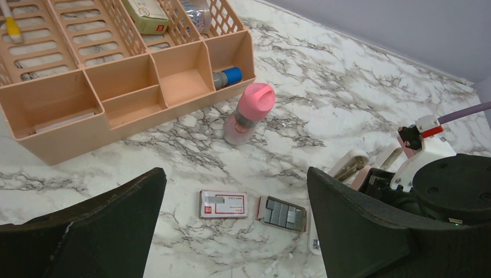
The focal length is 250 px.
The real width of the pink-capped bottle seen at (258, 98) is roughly 3 centimeters.
